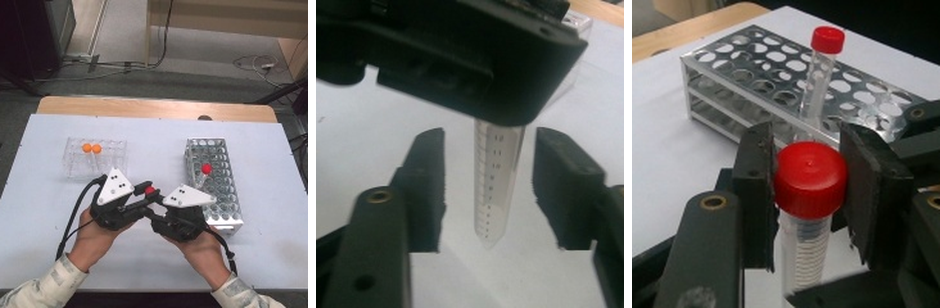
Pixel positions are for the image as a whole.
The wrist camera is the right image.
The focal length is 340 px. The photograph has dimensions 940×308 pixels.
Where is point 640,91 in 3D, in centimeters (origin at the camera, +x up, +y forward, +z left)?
(7.2, 37.5, 16.7)

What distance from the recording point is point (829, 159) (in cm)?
10.7

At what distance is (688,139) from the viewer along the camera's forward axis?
0.327m

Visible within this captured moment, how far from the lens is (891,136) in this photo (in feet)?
0.799

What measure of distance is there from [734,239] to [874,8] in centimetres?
117.7

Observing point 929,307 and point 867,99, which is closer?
point 929,307

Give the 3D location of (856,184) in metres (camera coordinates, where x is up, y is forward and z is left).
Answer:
(-0.008, 0.095, -0.019)

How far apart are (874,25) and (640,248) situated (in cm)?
108.9

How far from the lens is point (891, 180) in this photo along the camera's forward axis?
7.8 centimetres

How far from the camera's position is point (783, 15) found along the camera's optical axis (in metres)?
0.564

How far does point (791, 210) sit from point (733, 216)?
34 mm

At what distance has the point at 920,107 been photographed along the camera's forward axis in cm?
14.5

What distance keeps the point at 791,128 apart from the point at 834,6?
1.049 metres

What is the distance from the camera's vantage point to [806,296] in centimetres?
10.7

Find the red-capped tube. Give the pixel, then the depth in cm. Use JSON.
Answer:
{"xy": [810, 193], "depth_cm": 9.5}

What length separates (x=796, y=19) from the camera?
1.829 ft

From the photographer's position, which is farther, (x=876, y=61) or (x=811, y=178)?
(x=876, y=61)

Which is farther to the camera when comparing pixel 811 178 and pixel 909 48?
pixel 909 48
